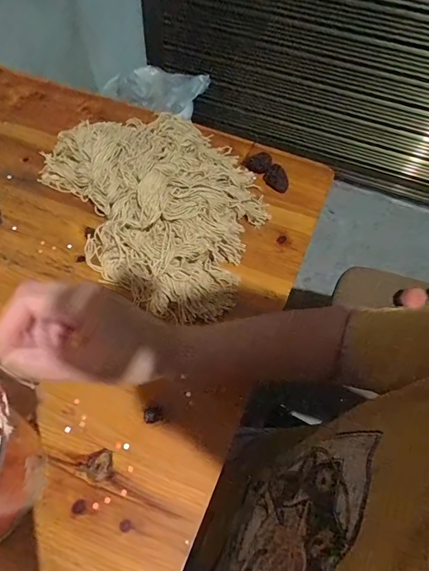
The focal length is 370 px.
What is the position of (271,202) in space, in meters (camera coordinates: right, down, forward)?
(0.085, -0.124, 0.554)

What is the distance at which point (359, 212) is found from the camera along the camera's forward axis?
1.475m

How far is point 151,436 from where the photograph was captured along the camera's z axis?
37.7 centimetres

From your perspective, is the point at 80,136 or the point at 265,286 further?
the point at 80,136

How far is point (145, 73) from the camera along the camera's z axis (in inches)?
48.14

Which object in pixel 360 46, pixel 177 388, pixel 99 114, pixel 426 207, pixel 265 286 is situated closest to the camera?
pixel 360 46

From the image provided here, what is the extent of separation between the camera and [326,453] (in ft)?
0.999

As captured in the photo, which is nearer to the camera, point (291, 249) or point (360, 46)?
point (360, 46)

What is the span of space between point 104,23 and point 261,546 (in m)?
1.396

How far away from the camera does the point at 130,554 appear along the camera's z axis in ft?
1.069

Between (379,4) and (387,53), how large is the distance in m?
0.070

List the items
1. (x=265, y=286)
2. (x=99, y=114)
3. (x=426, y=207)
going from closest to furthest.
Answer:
(x=265, y=286)
(x=99, y=114)
(x=426, y=207)

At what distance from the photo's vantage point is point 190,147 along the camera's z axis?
0.575 meters

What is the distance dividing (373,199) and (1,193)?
52.16 inches

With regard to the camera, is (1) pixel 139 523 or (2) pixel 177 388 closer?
(1) pixel 139 523

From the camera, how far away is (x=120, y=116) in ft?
2.254

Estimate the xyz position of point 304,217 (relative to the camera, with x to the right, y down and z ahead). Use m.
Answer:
(0.131, -0.100, 0.544)

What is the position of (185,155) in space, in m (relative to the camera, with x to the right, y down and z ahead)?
(-0.042, -0.190, 0.544)

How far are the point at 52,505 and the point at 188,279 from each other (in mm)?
263

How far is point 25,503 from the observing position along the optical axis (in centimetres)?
33.9

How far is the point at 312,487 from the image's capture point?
294mm

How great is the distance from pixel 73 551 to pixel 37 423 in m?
0.120

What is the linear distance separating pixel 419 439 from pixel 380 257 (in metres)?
1.354
